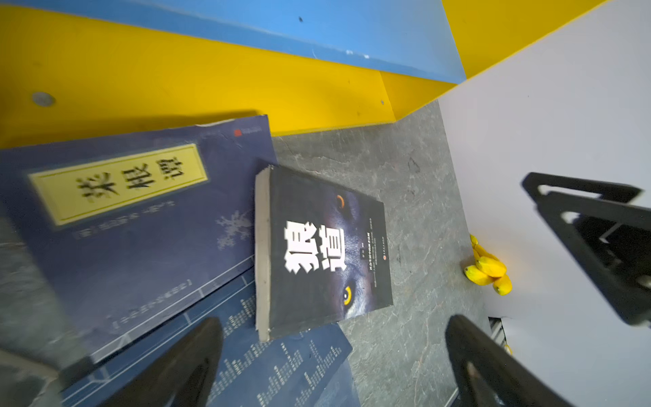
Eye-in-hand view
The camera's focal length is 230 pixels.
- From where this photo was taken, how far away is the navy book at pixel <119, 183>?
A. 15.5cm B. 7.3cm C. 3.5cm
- A.
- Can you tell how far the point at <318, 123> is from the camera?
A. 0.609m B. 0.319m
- B.
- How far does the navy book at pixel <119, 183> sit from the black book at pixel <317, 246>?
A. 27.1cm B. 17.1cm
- B.
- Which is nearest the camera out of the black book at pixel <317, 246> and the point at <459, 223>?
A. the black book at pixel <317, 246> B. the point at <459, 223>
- A.
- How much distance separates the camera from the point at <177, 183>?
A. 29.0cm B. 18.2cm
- B.
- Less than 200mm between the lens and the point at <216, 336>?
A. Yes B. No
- A.
